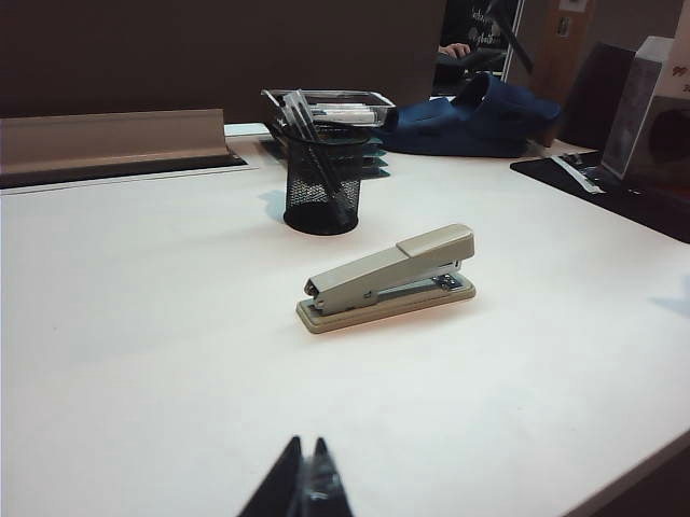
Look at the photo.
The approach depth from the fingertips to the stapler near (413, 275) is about 0.274 m.
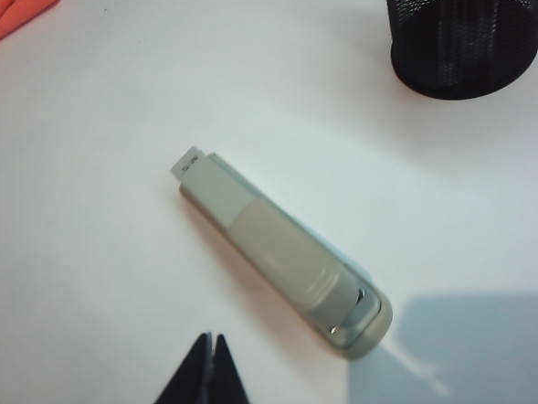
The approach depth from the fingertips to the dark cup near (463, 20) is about 0.165 m.
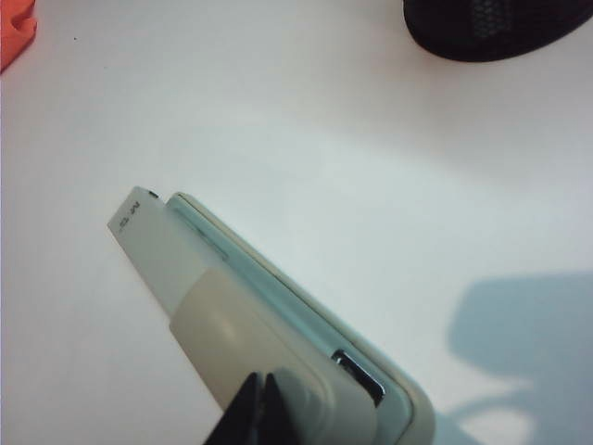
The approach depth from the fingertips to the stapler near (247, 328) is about 0.019 m.
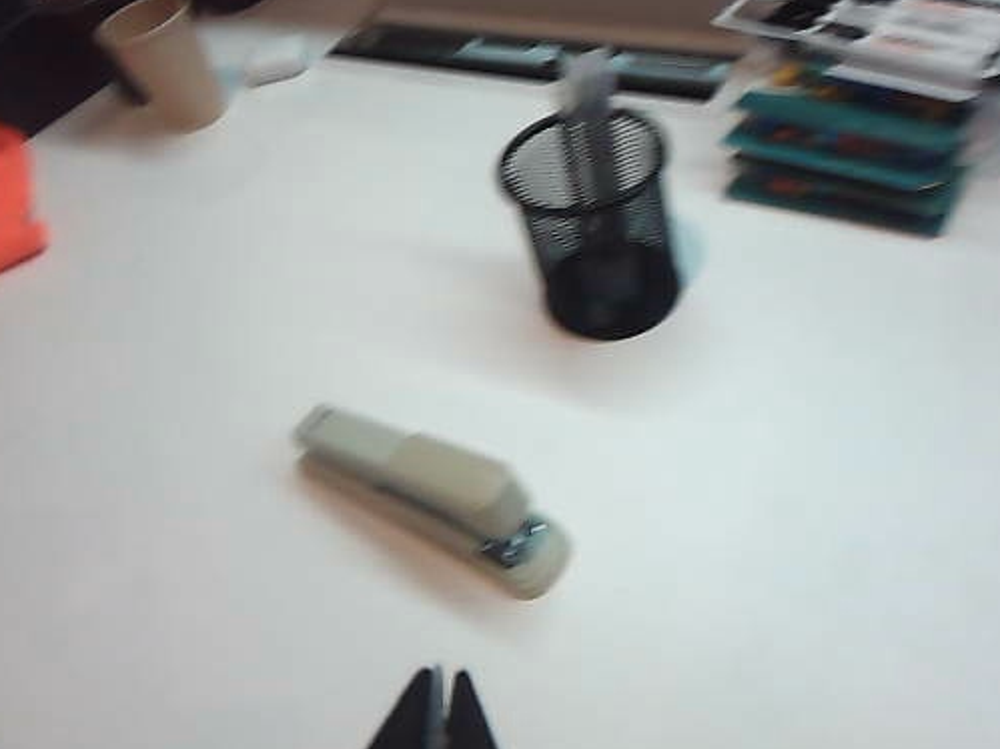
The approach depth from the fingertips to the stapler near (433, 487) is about 0.246 m.
